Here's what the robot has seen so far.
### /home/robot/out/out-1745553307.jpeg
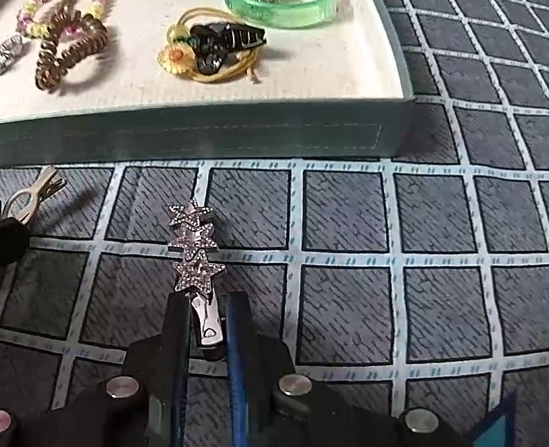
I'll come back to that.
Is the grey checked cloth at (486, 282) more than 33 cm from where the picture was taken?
No.
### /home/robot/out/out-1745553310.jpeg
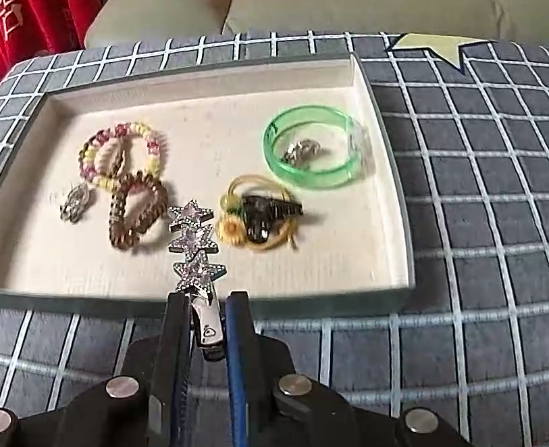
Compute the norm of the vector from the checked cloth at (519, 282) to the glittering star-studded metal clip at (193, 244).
About 21.2 cm.
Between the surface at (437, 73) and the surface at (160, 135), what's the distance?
About 26.3 cm.
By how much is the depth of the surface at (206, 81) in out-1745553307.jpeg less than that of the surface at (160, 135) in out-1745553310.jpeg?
13.2 cm.
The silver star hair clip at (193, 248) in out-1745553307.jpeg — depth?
About 15.2 cm.
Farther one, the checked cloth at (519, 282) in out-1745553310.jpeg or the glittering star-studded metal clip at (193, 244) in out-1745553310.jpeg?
The checked cloth.
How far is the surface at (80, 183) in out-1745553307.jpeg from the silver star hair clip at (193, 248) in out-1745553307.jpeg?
About 6.6 cm.
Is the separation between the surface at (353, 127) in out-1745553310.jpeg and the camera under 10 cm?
No.
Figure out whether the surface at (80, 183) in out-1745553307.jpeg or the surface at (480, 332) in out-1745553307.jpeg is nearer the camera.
The surface at (480, 332) in out-1745553307.jpeg.
